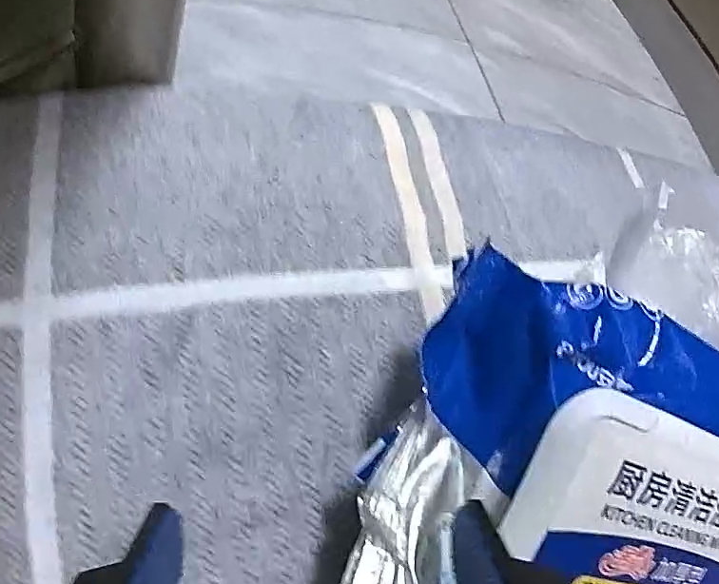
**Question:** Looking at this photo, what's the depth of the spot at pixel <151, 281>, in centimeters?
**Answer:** approximately 15.1 centimeters

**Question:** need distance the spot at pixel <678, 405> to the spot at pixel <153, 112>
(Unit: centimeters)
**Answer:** approximately 17.6 centimeters

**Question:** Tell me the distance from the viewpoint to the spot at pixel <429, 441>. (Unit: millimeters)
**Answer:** approximately 131 millimeters

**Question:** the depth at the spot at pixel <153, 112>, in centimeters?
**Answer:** approximately 17.6 centimeters

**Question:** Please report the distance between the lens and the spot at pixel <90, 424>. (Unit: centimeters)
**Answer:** approximately 12.9 centimeters

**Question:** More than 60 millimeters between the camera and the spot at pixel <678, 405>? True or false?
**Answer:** true

